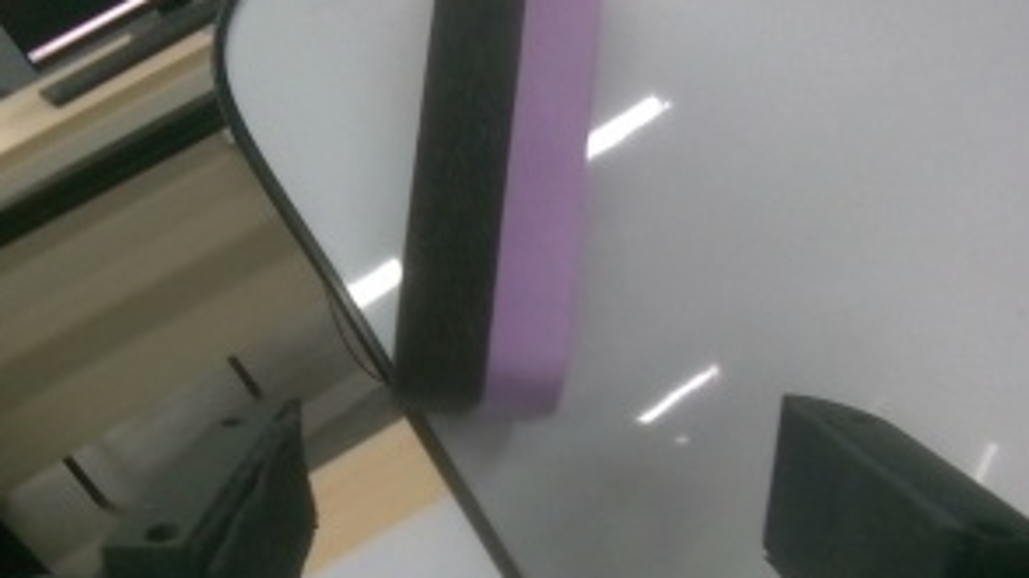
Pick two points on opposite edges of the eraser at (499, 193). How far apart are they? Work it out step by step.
Actual span ≈ 2.9 cm
Opposite edges: (414, 185), (577, 202)
Apparent span = √((577 − 414)² + (202 − 185)²) = 164 px
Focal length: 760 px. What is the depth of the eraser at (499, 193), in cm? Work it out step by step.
Depth = focal length × actual span / apparent span = 760 × 2.9 / 164 = 13.4 cm
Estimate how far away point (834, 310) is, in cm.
18.0
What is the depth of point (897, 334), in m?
0.181
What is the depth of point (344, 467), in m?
0.465
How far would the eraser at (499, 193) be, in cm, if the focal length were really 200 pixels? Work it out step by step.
Depth = focal length × actual span / apparent span = 200 × 2.9 / 164 = 3.5 cm
